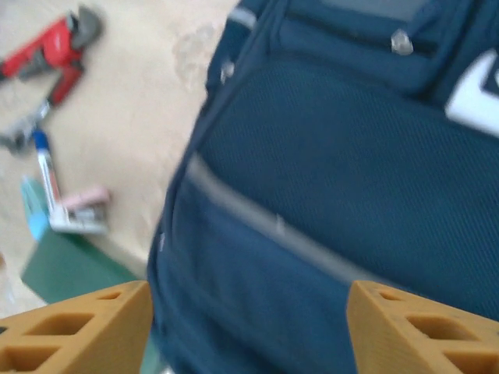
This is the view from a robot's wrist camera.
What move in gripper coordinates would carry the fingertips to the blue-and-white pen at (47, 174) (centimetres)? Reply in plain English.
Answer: Measured from the fingertips in the gripper frame, the blue-and-white pen at (47, 174) lies 25.0 cm to the left, 8.5 cm down and 26.9 cm forward.
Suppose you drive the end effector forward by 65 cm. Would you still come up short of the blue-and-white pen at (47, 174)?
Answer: no
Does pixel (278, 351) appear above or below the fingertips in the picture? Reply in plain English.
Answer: Pixel (278, 351) appears below the fingertips in the picture.
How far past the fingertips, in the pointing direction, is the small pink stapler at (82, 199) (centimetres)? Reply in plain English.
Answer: In the gripper's forward direction, the gap from the tips to the small pink stapler at (82, 199) measures 22.3 cm.
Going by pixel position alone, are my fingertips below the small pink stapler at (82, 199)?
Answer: Yes.
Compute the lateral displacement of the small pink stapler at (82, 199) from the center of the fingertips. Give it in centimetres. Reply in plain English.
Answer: For the fingers to line up with the small pink stapler at (82, 199), the hand should shift 18.6 cm to the left.
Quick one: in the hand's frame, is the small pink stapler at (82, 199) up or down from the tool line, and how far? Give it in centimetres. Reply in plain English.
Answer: The up/down offset of the small pink stapler at (82, 199) from the tool axis, in the end effector's frame, is 9.3 cm down.
